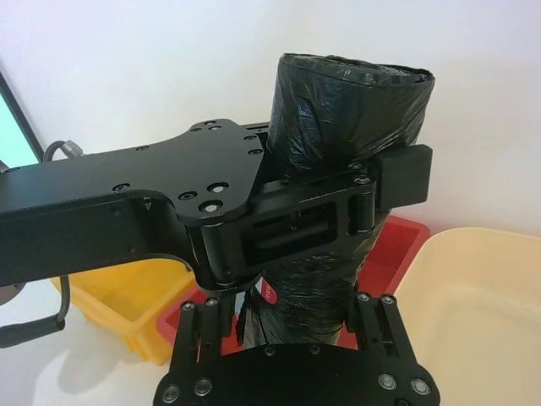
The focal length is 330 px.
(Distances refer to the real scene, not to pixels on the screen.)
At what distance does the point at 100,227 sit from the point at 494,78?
0.32 m

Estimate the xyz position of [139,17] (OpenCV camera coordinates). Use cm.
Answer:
(-17.9, -25.3, 44.8)

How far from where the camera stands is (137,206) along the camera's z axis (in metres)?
0.10

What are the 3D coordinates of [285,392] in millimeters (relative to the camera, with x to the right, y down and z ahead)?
(4, 56, 98)

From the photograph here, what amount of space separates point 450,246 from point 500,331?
3.46 inches

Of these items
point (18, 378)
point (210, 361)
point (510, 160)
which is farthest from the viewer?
point (18, 378)

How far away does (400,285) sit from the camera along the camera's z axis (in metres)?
0.28

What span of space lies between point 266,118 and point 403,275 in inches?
9.61

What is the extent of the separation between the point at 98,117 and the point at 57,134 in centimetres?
20.1

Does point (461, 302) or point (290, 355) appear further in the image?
point (461, 302)

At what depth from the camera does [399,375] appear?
101 mm

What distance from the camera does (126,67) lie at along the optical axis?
1.675 ft

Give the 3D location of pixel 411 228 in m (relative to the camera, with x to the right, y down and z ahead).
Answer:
(0.150, 0.028, 0.355)

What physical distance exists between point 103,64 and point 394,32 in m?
0.46

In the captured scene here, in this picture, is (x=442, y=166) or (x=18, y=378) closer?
(x=442, y=166)

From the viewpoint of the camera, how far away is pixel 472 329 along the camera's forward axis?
0.32m

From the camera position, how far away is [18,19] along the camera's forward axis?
1.978 ft

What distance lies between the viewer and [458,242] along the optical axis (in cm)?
33.0

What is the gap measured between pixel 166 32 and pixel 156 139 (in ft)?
0.59

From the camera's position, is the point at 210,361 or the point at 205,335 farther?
the point at 205,335

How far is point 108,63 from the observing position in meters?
0.53

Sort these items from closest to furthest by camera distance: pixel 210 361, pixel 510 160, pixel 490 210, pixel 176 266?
pixel 210 361 < pixel 510 160 < pixel 490 210 < pixel 176 266

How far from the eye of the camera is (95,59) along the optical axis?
542 mm
